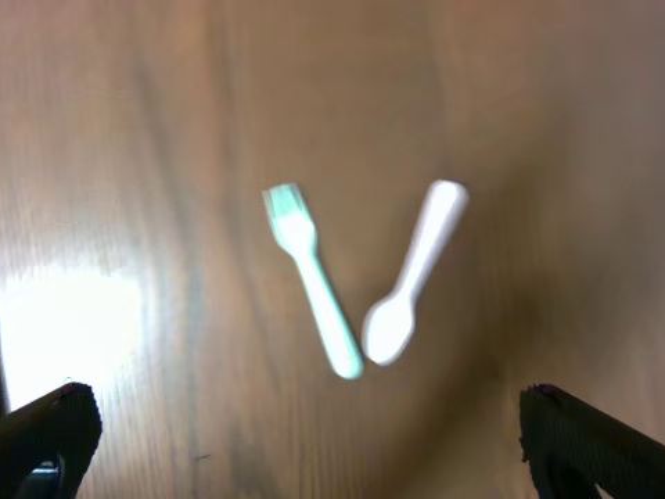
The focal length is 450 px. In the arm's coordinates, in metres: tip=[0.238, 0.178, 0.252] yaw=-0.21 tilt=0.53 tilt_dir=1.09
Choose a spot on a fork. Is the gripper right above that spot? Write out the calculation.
Fork: pixel (294, 230)
Where the gripper would land: (248, 311)
Error right in the picture ≈ 0.035 m
Error up in the picture ≈ 0.066 m
Picture right, in the arm's axes = (cos(yaw), sin(yaw)) = (cos(-0.21), sin(-0.21)) = (0.978, -0.208)
Picture up, in the arm's axes = (-sin(yaw), cos(yaw)) = (0.208, 0.978)
Move = error right * picture right + error up * picture up = 0.035 * (0.978, -0.208) + 0.066 * (0.208, 0.978) = (0.048, 0.057) m
New position = tip + move = (0.238, 0.178) + (0.048, 0.057) = (0.286, 0.235) m
Length of the move = sqrt(0.048^2 + 0.057^2) = 0.075 m
Lined up (within 0.02 m)? 0.075 >= 0.02, so no
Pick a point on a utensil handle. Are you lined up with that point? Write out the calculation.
Utensil handle: pixel (337, 340)
Where the gripper would land: (248, 311)
Error right in the picture ≈ 0.069 m
Error up in the picture ≈ -0.021 m
Picture right, in the arm's axes = (cos(yaw), sin(yaw)) = (cos(-0.21), sin(-0.21)) = (0.978, -0.208)
Picture up, in the arm's axes = (-sin(yaw), cos(yaw)) = (0.208, 0.978)
Move = error right * picture right + error up * picture up = 0.069 * (0.978, -0.208) + (-0.021) * (0.208, 0.978) = (0.063, -0.035) m
New position = tip + move = (0.238, 0.178) + (0.063, -0.035) = (0.301, 0.143) m
Length of the move = sqrt(0.063^2 + (-0.035)^2) = 0.072 m
Lined up (within 0.02 m)? 0.072 >= 0.02, so no
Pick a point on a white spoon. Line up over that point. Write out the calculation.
White spoon: pixel (389, 316)
Where the gripper would land: (248, 311)
Error right in the picture ≈ 0.112 m
Error up in the picture ≈ -0.003 m
Picture right, in the arm's axes = (cos(yaw), sin(yaw)) = (cos(-0.21), sin(-0.21)) = (0.978, -0.208)
Picture up, in the arm's axes = (-sin(yaw), cos(yaw)) = (0.208, 0.978)
Move = error right * picture right + error up * picture up = 0.112 * (0.978, -0.208) + (-0.003) * (0.208, 0.978) = (0.109, -0.026) m
New position = tip + move = (0.238, 0.178) + (0.109, -0.026) = (0.347, 0.152) m
Length of the move = sqrt(0.109^2 + (-0.026)^2) = 0.112 m
Lined up before moving (within 0.02 m)? 0.112 >= 0.02, so no
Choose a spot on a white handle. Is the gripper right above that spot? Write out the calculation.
White handle: pixel (445, 198)
Where the gripper would land: (248, 311)
Error right in the picture ≈ 0.163 m
Error up in the picture ≈ 0.096 m
Picture right, in the arm's axes = (cos(yaw), sin(yaw)) = (cos(-0.21), sin(-0.21)) = (0.978, -0.208)
Picture up, in the arm's axes = (-sin(yaw), cos(yaw)) = (0.208, 0.978)
Move = error right * picture right + error up * picture up = 0.163 * (0.978, -0.208) + 0.096 * (0.208, 0.978) = (0.179, 0.060) m
New position = tip + move = (0.238, 0.178) + (0.179, 0.060) = (0.417, 0.238) m
Length of the move = sqrt(0.179^2 + 0.060^2) = 0.189 m
Lined up (within 0.02 m)? 0.189 >= 0.02, so no
